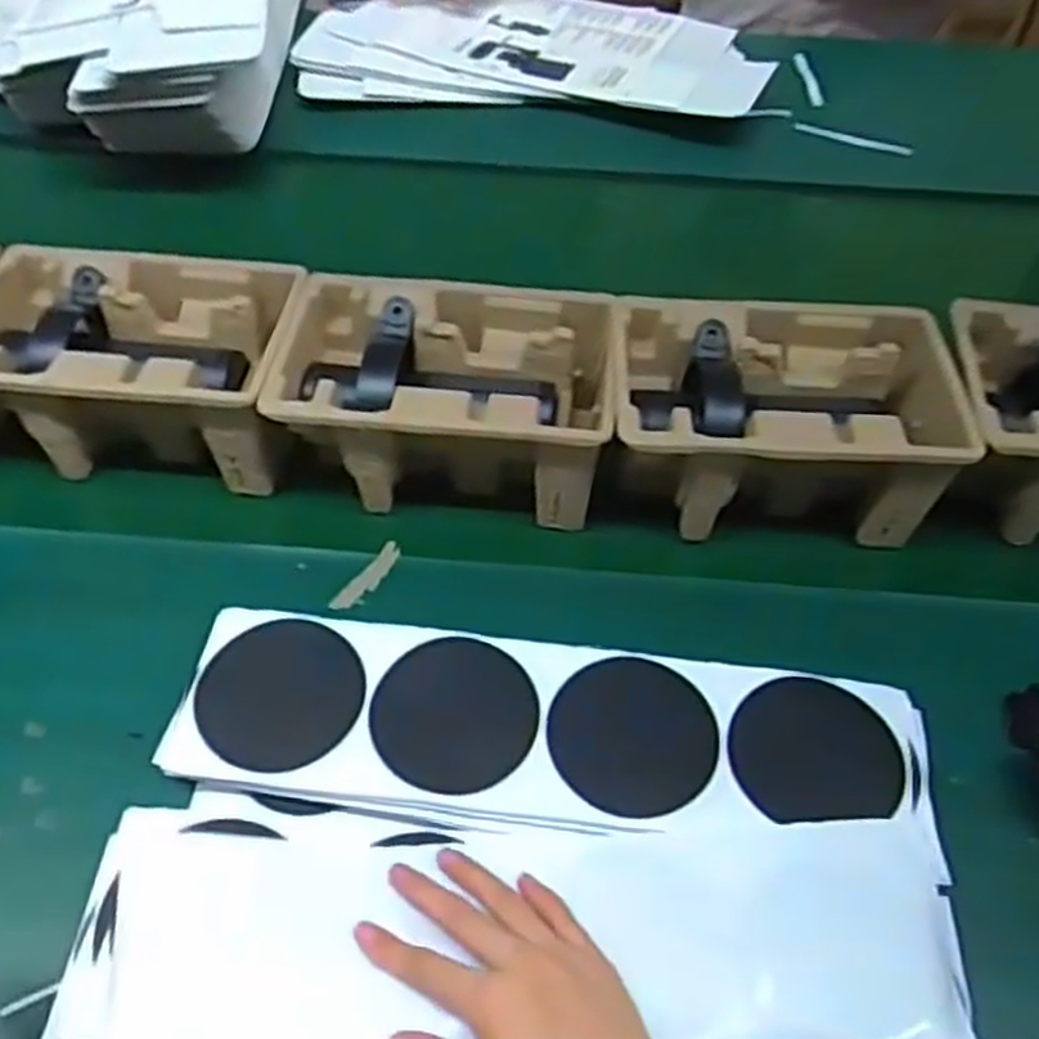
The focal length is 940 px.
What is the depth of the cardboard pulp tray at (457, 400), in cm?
66.1
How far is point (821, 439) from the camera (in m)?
0.595
